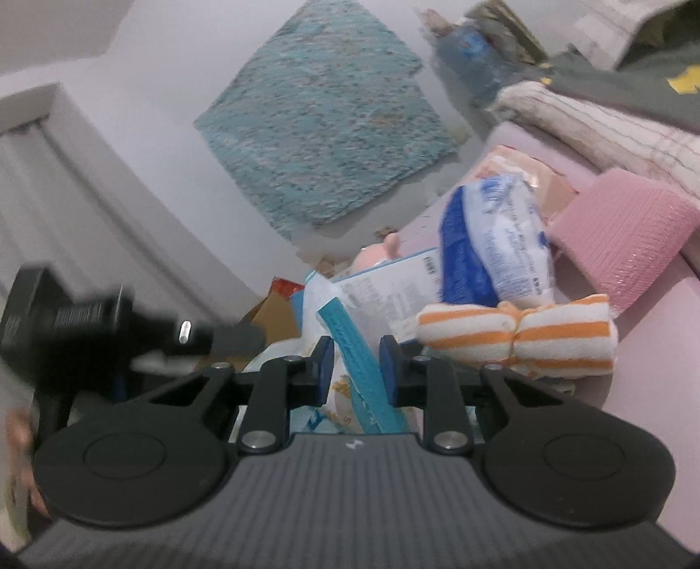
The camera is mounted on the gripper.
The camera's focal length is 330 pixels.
### At what distance from the camera does the surface at <425, 158> appear?
(A) 5 ft (B) 11 ft
A

### between the surface at <140, 178> and the surface at <214, 397> which is further from camera
(A) the surface at <140, 178> (B) the surface at <214, 397>
A

### Farther one, the surface at <498, 531> or the surface at <514, 349>?
(A) the surface at <514, 349> (B) the surface at <498, 531>
A

### From the camera's point of view, is the surface at <318, 67> or the surface at <243, 123> farther away?
(A) the surface at <318, 67> (B) the surface at <243, 123>
B

